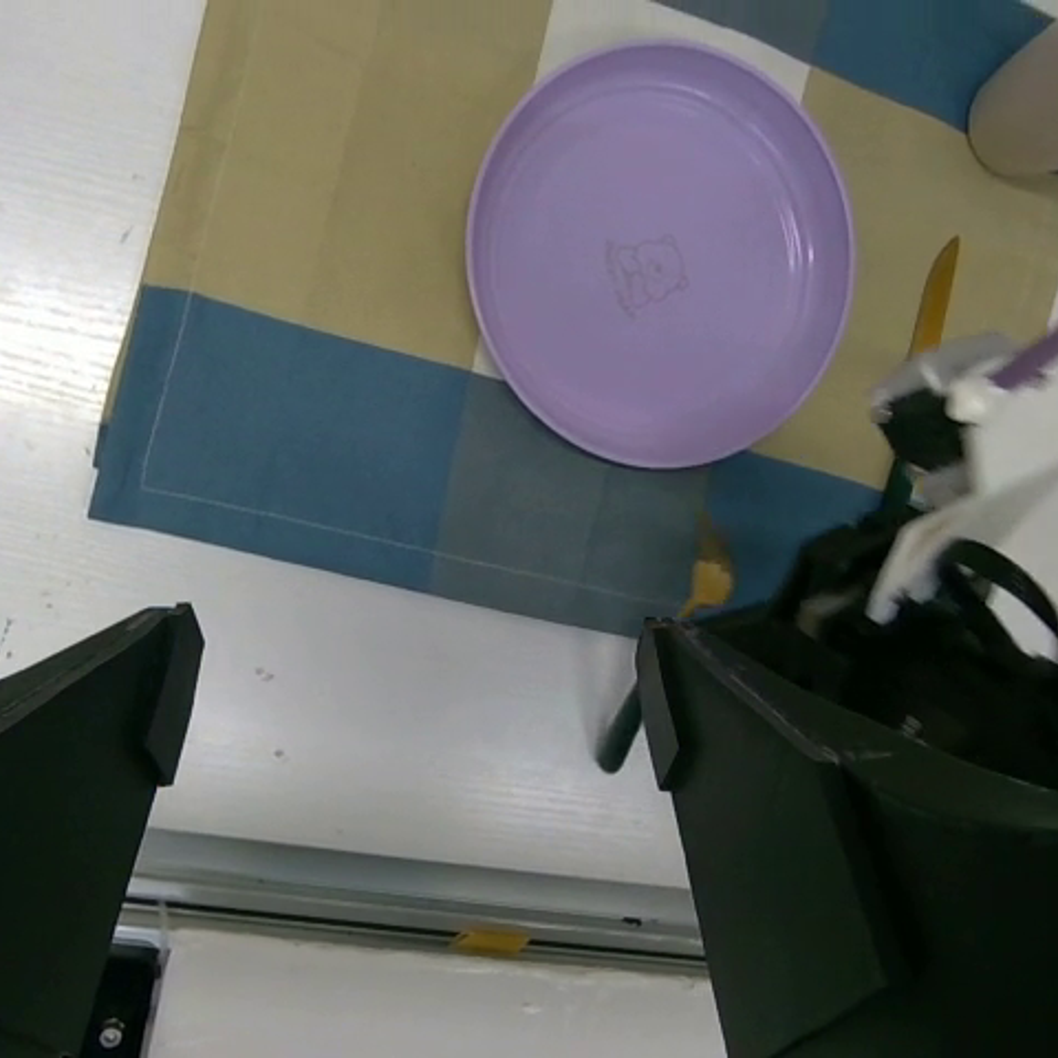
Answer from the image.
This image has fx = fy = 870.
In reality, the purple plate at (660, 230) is 196mm wide.
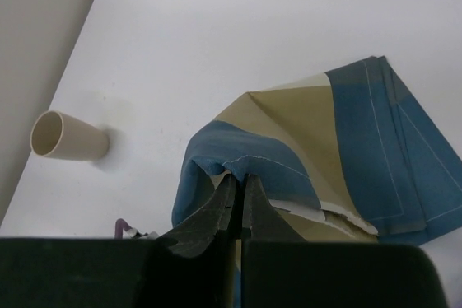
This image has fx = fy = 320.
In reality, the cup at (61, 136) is 70mm wide.
